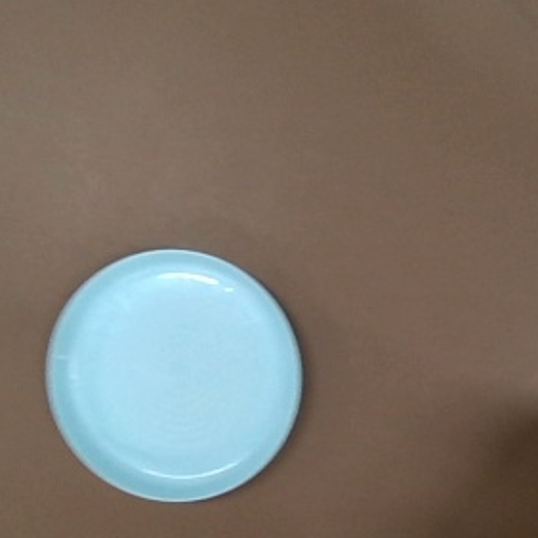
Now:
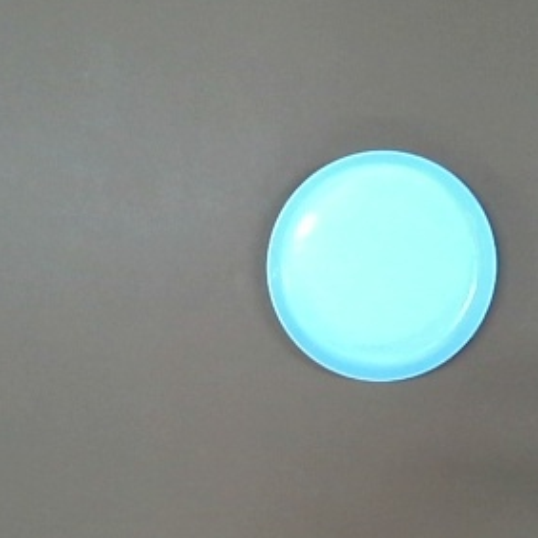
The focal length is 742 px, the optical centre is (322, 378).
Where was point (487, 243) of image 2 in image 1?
[293, 389]
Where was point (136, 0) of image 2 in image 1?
[7, 11]
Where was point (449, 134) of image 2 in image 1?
[291, 261]
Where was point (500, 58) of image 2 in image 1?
[367, 201]
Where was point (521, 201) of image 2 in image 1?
[346, 355]
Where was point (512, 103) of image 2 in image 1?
[365, 252]
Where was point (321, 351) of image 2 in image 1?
[87, 443]
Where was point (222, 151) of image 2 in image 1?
[49, 198]
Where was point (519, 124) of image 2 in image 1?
[367, 276]
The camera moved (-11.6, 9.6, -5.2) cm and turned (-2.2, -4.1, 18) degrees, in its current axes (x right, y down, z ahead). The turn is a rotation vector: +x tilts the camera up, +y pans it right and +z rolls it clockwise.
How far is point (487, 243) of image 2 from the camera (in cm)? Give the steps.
In image 1: (293, 389)
Lens distortion: small
Without the rotation = (293, 389) rotated by (2.2, 4.1, -18) degrees = (346, 361)
Disparity in x = 346 - 487 = -141 px
Pixels from centre = 346 - 322 = 24 px
Depth = (focal length * move right - pixels from centre * move ahead) / disparity = (742 * (-11.6) - 24 * (-5.2)) / (-141) = (-8607.2 - (-124.8)) / (-141) = -8482.4 / (-141) = 60.2 cm
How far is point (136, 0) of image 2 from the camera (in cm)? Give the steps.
In image 1: (7, 11)
Lens distortion: small
Without the rotation = (7, 11) rotated by (2.2, 4.1, -18) degrees = (-37, 94)
Disparity in x = -37 - 136 = -173 px
Pixels from centre = -37 - 322 = -359 px
Depth = (focal length * move right - pixels from centre * move ahead) / disparity = (742 * (-11.6) - (-359) * (-5.2)) / (-173) = (-8607.2 - 1866.8) / (-173) = -10474 / (-173) = 60.5 cm
